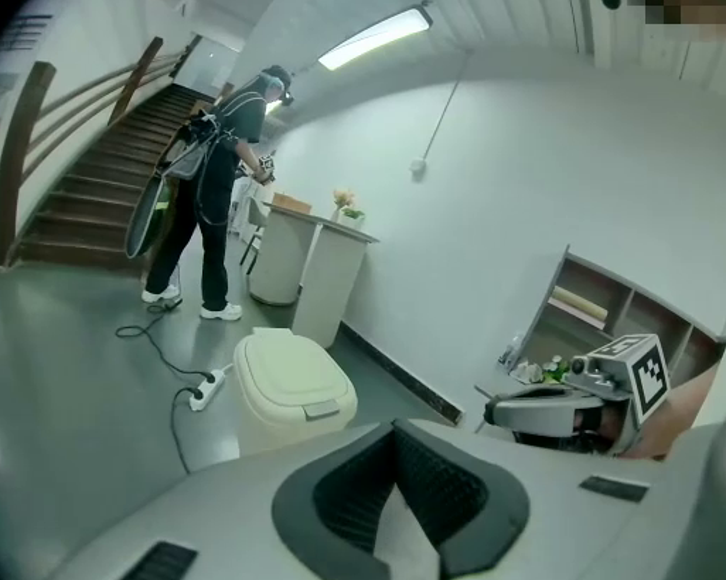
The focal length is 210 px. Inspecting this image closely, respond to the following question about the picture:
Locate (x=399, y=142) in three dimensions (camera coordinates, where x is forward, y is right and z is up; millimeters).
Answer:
(1591, 268, 1240)

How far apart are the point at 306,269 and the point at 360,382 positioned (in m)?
1.416

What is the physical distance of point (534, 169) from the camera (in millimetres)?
872

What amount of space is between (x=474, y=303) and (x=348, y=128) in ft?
7.779

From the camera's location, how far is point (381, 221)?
1615mm

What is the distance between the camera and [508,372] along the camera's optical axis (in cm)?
77.3

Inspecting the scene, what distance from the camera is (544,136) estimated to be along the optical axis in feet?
2.717

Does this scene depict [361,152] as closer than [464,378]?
No

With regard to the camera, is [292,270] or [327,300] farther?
[292,270]

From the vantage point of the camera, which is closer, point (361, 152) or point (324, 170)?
point (361, 152)

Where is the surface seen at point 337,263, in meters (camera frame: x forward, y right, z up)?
(1.280, -0.152, 0.156)

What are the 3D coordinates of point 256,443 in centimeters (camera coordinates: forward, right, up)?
(34.0, -21.6, -28.9)

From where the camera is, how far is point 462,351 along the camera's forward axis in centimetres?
106.4

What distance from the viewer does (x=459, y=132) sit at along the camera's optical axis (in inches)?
48.06

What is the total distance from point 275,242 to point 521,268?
1.722 meters

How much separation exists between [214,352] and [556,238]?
1.817 meters

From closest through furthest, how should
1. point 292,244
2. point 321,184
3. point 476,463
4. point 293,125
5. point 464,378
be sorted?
point 476,463, point 464,378, point 292,244, point 321,184, point 293,125

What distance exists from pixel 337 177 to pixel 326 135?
97.1 centimetres

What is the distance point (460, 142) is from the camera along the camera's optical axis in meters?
1.208

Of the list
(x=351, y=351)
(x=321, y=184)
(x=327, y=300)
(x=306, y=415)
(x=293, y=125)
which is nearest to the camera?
(x=306, y=415)

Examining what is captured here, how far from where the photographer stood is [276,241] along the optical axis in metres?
1.698

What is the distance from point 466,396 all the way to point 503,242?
88.0 cm

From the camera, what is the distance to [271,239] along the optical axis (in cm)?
170.7
